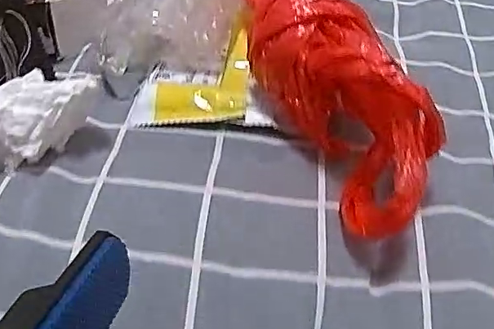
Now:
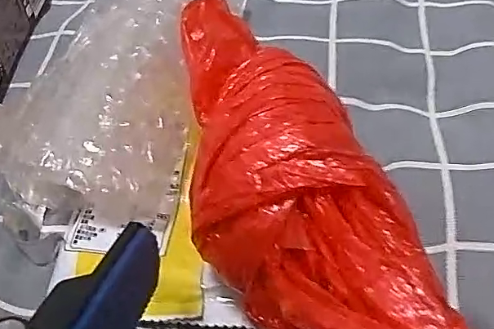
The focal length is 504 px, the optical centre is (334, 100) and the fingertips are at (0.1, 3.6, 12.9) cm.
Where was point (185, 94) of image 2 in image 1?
out of view
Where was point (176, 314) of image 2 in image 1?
[227, 114]
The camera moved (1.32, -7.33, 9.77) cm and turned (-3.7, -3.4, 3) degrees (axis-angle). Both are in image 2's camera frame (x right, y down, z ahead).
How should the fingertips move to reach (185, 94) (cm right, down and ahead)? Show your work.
Same point in image 1: out of view, so can't triangulate
Depth ≈ 18.6 cm
Right of the camera ≈ -5.7 cm
Down from the camera ≈ -0.2 cm
Offset = (right, down, depth) − fingertips = (-5.7, -0.2, 18.6) − (0.1, 3.6, 12.9) = (-5.8, -3.8, 5.7) cm
Would closing now pinch that exact spot? no
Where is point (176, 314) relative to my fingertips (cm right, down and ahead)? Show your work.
Same point in image 1: (227, 114)
Lens distortion: too large to triangulate
Depth ≈ 14.3 cm
Right of the camera ≈ -5.0 cm
Down from the camera ≈ 6.7 cm
Offset = (right, down, depth) − fingertips = (-5.0, 6.7, 14.3) − (0.1, 3.6, 12.9) = (-5.1, 3.1, 1.4) cm
Would closing now pinch that exact spot? no
